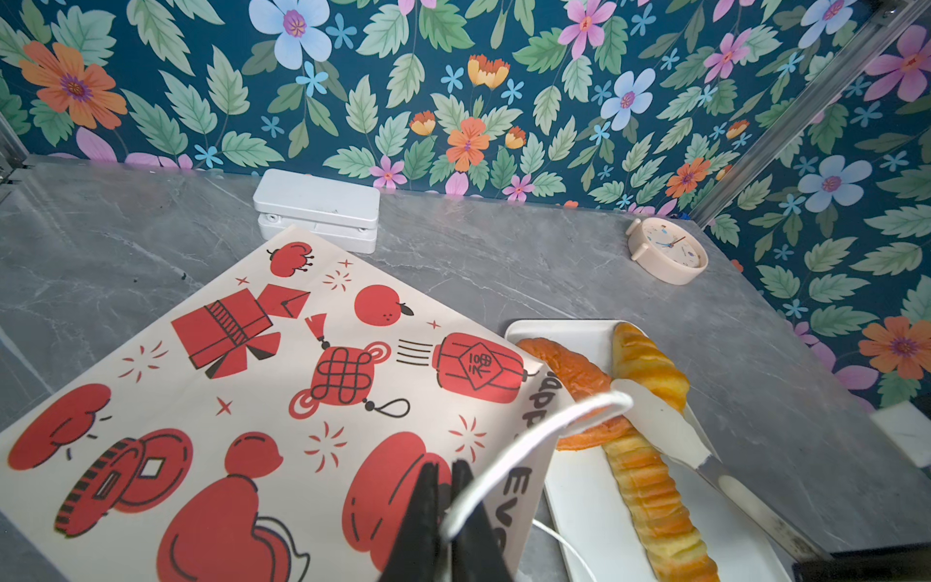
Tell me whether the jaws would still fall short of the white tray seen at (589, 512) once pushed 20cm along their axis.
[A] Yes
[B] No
B
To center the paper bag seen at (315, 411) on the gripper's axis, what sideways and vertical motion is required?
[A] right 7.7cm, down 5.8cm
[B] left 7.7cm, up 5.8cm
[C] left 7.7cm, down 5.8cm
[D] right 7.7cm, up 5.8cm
C
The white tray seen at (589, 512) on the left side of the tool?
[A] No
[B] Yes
A
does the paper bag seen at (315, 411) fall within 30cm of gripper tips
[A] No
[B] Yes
B
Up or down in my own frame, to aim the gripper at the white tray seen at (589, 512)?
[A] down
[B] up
A
